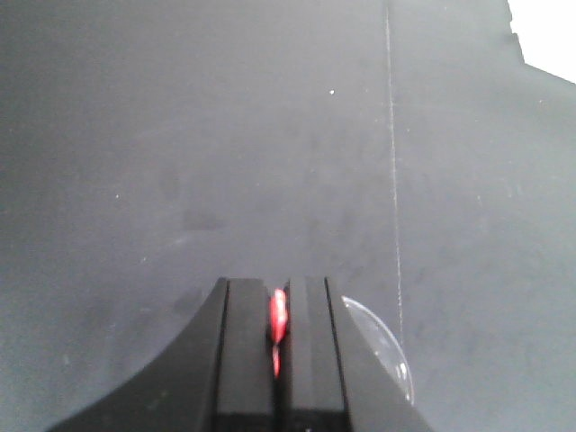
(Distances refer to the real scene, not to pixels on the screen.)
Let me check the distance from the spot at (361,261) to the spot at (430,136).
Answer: ~13.1 centimeters
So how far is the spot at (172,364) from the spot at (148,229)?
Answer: Just about 16.1 centimeters.
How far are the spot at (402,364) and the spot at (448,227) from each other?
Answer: It's about 9.9 centimeters.
